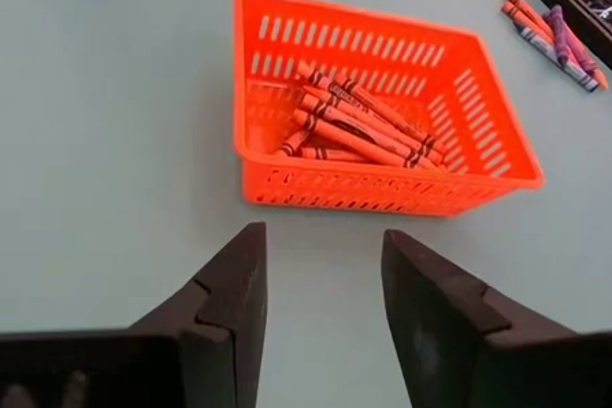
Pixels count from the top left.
Question: What lateral correction lines the TCP up with the orange basket @ <378, 110>?
Answer: Right by 4.4 cm.

Question: How far does the arm still need to advance before the fingertips are even with the orange basket @ <378, 110>?
Answer: 16.9 cm.

